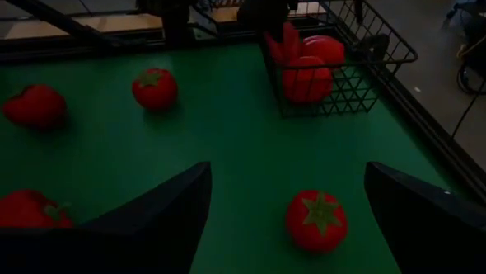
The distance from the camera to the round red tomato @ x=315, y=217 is 11.1 inches.
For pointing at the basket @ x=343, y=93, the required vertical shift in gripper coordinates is down.
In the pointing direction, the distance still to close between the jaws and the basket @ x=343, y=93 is 15.8 inches.
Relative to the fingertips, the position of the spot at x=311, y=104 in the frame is higher.
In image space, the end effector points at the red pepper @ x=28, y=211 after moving down.
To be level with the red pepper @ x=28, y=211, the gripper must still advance 5.0 inches.
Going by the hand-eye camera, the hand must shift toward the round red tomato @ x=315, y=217 down.
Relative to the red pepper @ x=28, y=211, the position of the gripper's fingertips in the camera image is higher.
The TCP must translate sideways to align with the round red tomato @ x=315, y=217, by 1.7 inches right.
